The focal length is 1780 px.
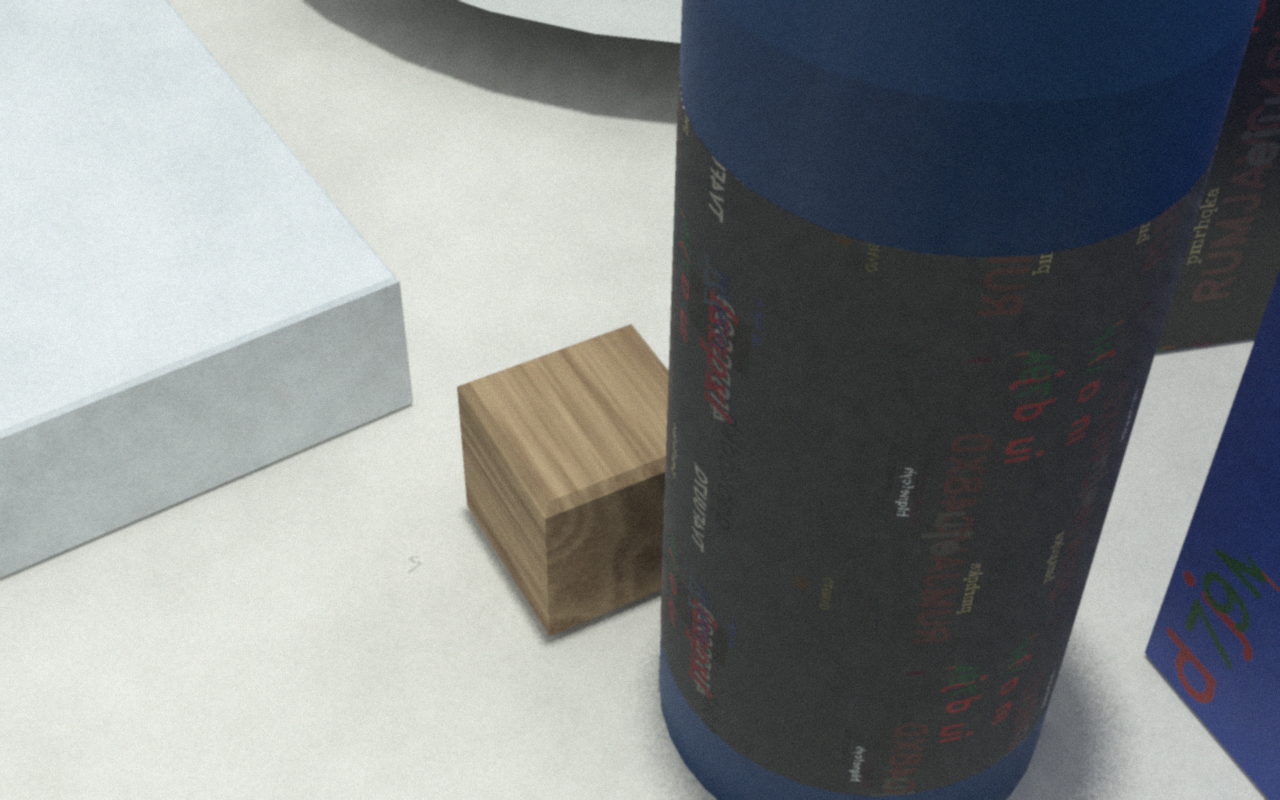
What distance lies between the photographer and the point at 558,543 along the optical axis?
0.26 m

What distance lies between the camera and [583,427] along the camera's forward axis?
0.26 metres

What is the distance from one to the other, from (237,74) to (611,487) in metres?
0.17

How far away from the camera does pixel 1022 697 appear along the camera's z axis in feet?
0.75

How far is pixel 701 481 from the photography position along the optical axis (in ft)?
0.69

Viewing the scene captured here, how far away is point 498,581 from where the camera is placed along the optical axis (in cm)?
27.8

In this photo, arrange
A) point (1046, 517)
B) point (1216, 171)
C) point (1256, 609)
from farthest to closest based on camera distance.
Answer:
point (1216, 171), point (1256, 609), point (1046, 517)

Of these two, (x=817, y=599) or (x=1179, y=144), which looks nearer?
(x=1179, y=144)

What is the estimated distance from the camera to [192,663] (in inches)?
10.48

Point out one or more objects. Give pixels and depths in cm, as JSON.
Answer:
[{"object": "block", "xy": [572, 473], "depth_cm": 25.4}]

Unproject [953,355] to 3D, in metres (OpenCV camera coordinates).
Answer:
(0.031, -0.004, 0.177)

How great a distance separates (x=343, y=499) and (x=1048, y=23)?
0.549 ft

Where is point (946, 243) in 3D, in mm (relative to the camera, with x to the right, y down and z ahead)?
(29, -15, 168)

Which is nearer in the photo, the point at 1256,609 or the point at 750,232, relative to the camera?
the point at 750,232

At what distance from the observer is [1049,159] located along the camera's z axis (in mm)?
161

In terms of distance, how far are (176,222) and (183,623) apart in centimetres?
6.7

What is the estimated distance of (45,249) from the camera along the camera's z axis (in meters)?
0.29

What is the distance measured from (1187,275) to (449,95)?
0.15m
